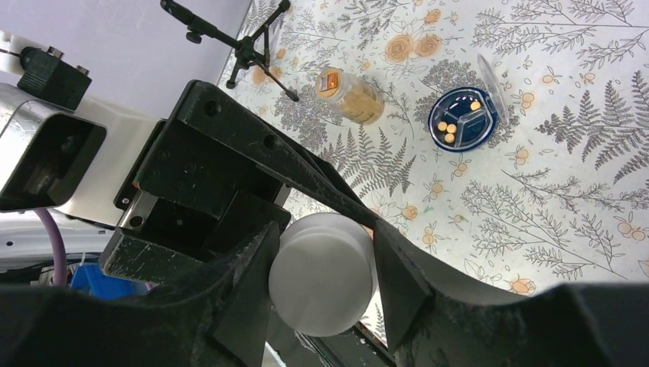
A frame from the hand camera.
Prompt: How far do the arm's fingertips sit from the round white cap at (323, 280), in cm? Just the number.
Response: 3.4

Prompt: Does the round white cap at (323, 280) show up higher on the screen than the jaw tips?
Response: no

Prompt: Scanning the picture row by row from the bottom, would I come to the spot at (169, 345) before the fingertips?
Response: yes

